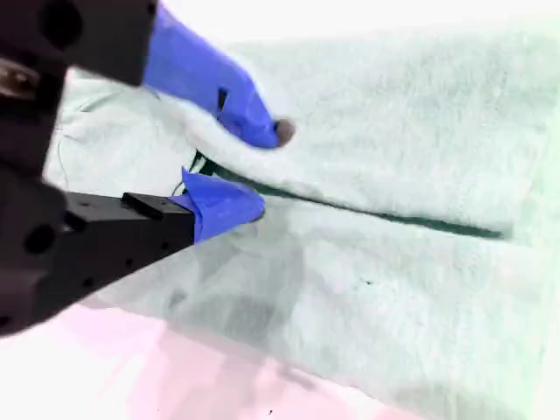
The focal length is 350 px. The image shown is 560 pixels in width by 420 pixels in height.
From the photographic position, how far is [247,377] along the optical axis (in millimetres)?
138

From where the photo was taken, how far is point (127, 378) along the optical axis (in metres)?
0.176

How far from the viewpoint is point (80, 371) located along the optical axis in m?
0.197

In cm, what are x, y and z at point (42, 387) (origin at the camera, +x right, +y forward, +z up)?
(-15.0, 21.4, -10.8)

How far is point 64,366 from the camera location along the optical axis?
0.207 metres

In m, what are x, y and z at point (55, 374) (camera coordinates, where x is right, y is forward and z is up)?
(-0.140, 0.210, -0.099)

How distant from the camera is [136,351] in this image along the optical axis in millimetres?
176

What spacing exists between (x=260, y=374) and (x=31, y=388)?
0.594ft

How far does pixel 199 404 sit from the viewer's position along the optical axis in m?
0.147

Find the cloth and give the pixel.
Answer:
(395, 158)

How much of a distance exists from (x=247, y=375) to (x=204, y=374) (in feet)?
0.078

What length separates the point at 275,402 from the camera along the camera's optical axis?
0.422 feet

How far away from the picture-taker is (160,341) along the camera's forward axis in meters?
0.168

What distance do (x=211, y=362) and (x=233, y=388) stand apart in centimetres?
1.5
